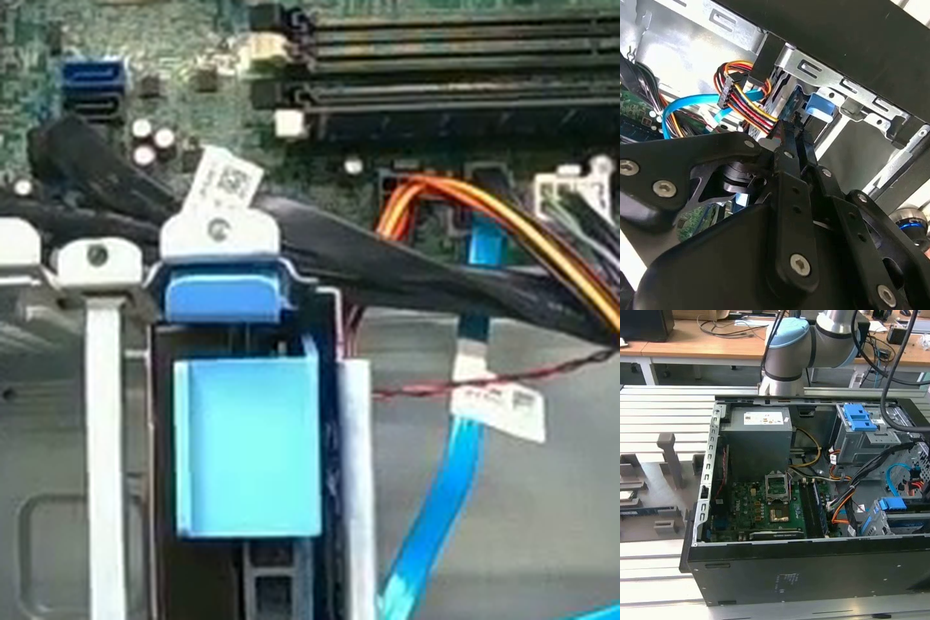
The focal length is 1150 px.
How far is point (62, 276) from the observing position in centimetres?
16.8

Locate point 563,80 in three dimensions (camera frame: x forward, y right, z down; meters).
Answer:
(0.317, 0.067, -0.061)

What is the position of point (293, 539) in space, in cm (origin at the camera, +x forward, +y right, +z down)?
(17.0, -0.2, 3.4)

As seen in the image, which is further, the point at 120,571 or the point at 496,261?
the point at 496,261

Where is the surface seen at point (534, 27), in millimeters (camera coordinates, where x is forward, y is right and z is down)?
(313, 59, -74)

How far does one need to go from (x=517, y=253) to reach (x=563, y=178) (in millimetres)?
28

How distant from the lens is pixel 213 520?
0.541 ft

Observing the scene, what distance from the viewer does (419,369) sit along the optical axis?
32.5cm

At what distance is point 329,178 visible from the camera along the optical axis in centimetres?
31.3

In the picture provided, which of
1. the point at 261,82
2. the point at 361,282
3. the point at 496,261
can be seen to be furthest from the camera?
the point at 261,82

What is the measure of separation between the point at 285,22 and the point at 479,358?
4.04 inches

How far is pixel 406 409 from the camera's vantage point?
1.066 feet

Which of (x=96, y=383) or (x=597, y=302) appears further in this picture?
(x=597, y=302)

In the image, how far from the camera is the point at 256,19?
299 mm

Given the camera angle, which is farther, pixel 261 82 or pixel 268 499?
pixel 261 82

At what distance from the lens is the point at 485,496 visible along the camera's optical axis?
32.7 centimetres

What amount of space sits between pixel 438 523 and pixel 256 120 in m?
0.123

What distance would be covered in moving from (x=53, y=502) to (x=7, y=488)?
0.014m

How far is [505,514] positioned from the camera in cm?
32.6

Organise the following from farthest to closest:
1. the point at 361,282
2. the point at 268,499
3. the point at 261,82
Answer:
the point at 261,82
the point at 361,282
the point at 268,499

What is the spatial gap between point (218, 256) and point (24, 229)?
29 millimetres

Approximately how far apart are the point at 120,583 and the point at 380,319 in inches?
6.33

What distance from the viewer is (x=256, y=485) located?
16.6 cm
